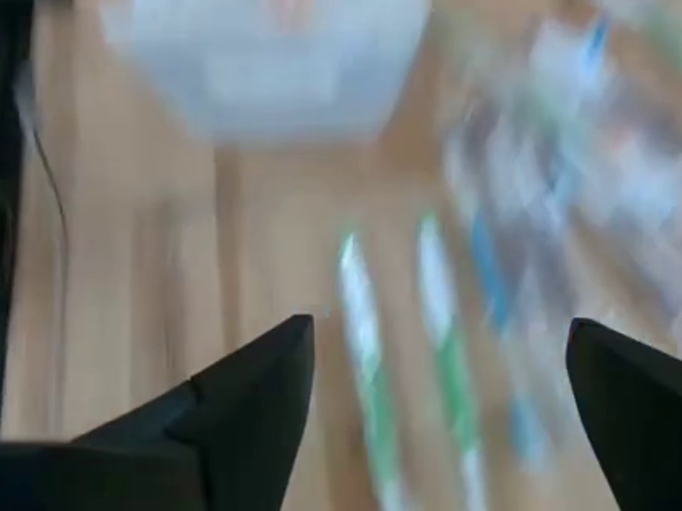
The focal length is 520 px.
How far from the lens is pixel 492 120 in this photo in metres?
0.293

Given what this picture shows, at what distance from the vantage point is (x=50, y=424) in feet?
0.803

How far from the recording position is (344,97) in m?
0.253

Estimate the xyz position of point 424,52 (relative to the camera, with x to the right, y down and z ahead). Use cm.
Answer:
(5.1, -12.3, 31.2)

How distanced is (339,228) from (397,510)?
13.5 cm

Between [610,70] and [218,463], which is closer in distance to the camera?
[218,463]

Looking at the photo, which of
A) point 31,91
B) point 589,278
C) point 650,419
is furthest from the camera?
point 31,91

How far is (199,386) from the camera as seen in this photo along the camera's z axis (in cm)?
7.5

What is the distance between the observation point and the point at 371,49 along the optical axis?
21.8 centimetres

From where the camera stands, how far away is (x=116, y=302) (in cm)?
26.3

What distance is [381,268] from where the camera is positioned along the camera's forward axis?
10.28 inches

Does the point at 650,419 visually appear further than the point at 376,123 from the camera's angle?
No

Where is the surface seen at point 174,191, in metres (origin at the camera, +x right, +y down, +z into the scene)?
(-0.085, -0.034, 0.282)

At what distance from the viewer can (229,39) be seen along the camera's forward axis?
0.209 metres

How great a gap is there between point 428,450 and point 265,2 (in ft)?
0.849

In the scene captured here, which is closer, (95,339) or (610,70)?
(95,339)

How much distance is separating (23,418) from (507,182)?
25.7cm

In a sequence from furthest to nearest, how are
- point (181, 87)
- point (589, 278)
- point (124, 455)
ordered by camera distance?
point (589, 278), point (181, 87), point (124, 455)

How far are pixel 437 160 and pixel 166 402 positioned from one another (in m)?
0.239

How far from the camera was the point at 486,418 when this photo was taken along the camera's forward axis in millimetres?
236

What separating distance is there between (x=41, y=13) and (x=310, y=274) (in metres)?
0.225

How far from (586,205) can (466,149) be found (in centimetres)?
7.3

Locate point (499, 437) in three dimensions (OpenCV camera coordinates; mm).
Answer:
(72, 83, 234)
